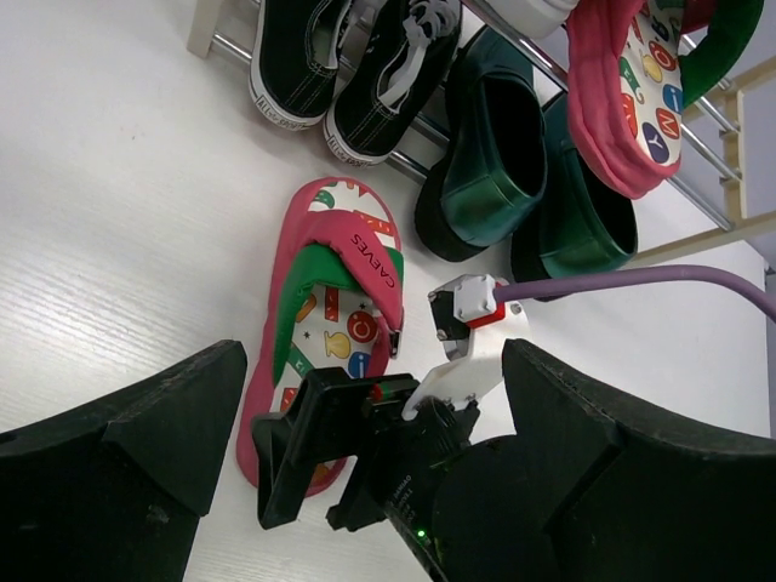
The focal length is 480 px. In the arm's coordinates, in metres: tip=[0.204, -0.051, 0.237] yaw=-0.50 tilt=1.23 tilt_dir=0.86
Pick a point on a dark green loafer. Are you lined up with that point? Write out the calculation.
Dark green loafer: at (483, 188)
Spot straight below the gripper: (223, 398)
Error right in the image ~ 0.157 m
Error up in the image ~ 0.157 m
Image right, in the arm's axes = (cos(yaw), sin(yaw)) = (cos(-0.50), sin(-0.50)) = (0.878, -0.479)
Image up, in the arm's axes = (-sin(yaw), cos(yaw)) = (0.479, 0.878)
Move = error right * image right + error up * image up = 0.157 * (0.878, -0.479) + 0.157 * (0.479, 0.878) = (0.213, 0.063) m
Target = tip + move = (0.204, -0.051) + (0.213, 0.063) = (0.417, 0.012) m
Length of the move = sqrt(0.213**2 + 0.063**2) = 0.222 m
Lined up (within 0.02 m)? 0.222 >= 0.02, so no
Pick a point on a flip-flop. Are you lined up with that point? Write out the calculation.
Flip-flop: at (335, 314)
Spot straight below the gripper: (223, 398)
Error right in the image ~ 0.073 m
Error up in the image ~ 0.065 m
Image right, in the arm's axes = (cos(yaw), sin(yaw)) = (cos(-0.50), sin(-0.50)) = (0.878, -0.479)
Image up, in the arm's axes = (-sin(yaw), cos(yaw)) = (0.479, 0.878)
Move = error right * image right + error up * image up = 0.073 * (0.878, -0.479) + 0.065 * (0.479, 0.878) = (0.095, 0.022) m
Target = tip + move = (0.204, -0.051) + (0.095, 0.022) = (0.299, -0.029) m
Length of the move = sqrt(0.095**2 + 0.022**2) = 0.098 m
Lined up (within 0.02 m)? 0.098 >= 0.02, so no
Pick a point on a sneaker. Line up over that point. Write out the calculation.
Sneaker: at (416, 33)
Spot straight below the gripper: (223, 398)
Error right in the image ~ 0.096 m
Error up in the image ~ 0.272 m
Image right, in the arm's axes = (cos(yaw), sin(yaw)) = (cos(-0.50), sin(-0.50)) = (0.878, -0.479)
Image up, in the arm's axes = (-sin(yaw), cos(yaw)) = (0.479, 0.878)
Move = error right * image right + error up * image up = 0.096 * (0.878, -0.479) + 0.272 * (0.479, 0.878) = (0.215, 0.193) m
Target = tip + move = (0.204, -0.051) + (0.215, 0.193) = (0.419, 0.142) m
Length of the move = sqrt(0.215**2 + 0.193**2) = 0.289 m
Lined up before the move (within 0.02 m)? 0.289 >= 0.02, so no
